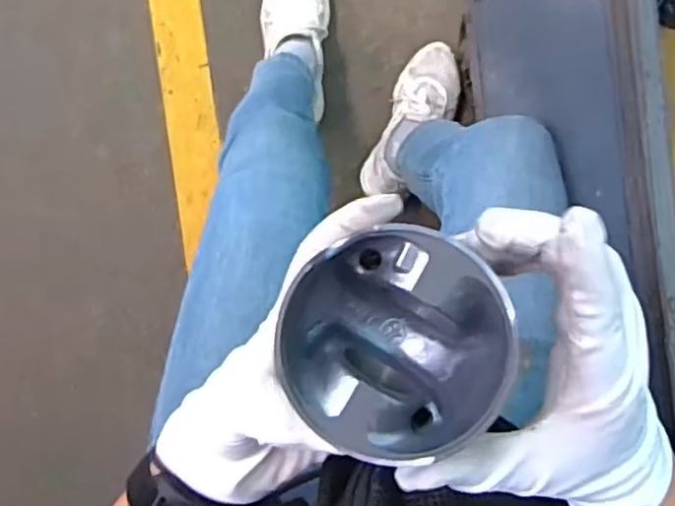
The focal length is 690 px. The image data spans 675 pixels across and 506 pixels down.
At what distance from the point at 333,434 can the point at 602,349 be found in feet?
0.348

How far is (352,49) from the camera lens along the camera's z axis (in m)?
1.114

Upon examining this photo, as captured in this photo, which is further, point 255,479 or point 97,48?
point 97,48

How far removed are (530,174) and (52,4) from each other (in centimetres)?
83.2

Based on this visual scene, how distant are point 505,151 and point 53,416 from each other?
34.06 inches

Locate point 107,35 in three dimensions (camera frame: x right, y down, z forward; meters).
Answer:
(-0.352, -0.334, 1.089)

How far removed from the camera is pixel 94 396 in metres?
1.139

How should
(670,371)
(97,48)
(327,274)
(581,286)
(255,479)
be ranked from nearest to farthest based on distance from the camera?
(581,286) → (327,274) → (255,479) → (670,371) → (97,48)

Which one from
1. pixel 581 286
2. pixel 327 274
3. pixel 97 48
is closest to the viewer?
pixel 581 286

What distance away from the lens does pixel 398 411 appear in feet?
0.863

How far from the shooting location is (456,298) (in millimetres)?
260

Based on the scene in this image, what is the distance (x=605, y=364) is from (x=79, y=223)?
0.991m

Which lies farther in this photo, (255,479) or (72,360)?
(72,360)

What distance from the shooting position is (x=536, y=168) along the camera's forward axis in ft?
1.974

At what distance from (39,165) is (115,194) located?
0.117 metres

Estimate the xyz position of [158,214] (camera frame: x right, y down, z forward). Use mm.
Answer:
(-302, -66, 1191)

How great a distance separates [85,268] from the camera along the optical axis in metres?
1.118

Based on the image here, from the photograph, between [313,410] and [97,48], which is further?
[97,48]

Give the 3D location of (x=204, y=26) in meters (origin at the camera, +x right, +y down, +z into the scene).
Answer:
(-0.208, -0.356, 1.100)

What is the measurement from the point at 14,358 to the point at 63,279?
149mm

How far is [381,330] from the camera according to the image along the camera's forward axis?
0.309m

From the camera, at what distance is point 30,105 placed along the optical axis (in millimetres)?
1085

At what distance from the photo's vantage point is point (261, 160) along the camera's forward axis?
0.644m
